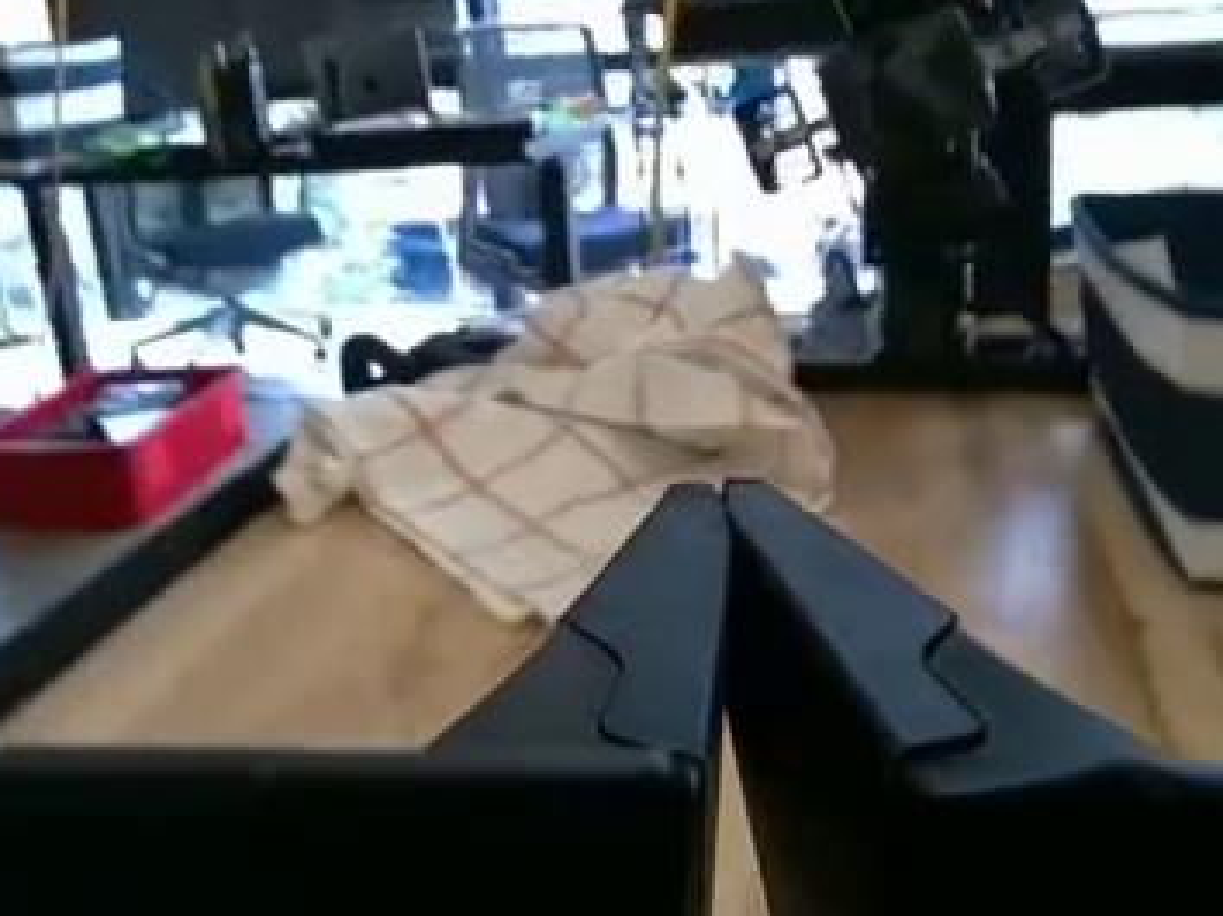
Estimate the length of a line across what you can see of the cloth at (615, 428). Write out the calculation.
Real size ≈ 25.1 cm
Edges: (388, 524), (789, 356)
Size in pixels = √((789 - 388)² + (524 - 356)²) = 435 px
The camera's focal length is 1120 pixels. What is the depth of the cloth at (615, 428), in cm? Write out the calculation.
Depth = focal length · real size / size in pixels = 1120 · 25.1 / 435 = 64.6 cm
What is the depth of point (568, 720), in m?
0.06
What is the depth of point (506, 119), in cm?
227.6
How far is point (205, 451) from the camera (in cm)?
288.0
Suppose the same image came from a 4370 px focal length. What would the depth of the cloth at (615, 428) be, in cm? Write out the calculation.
Depth = focal length · real size / size in pixels = 4370 · 25.1 / 435 = 252.2 cm
